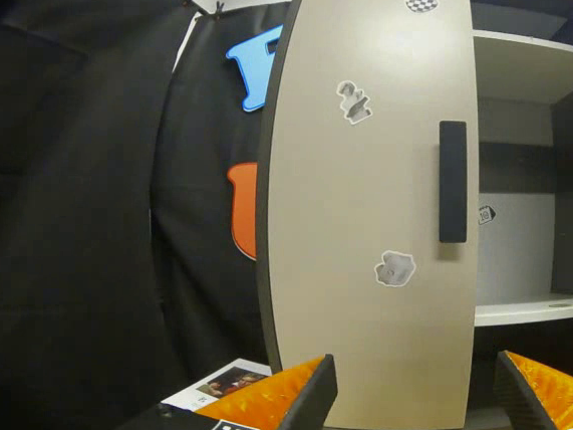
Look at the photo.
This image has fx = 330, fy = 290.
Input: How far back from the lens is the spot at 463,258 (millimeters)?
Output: 307mm.
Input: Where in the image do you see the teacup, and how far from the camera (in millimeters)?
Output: Not visible.
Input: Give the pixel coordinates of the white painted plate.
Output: No white painted plate in view.
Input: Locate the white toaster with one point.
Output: Not in the image.
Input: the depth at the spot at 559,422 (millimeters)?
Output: 51mm.
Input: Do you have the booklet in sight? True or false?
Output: True.
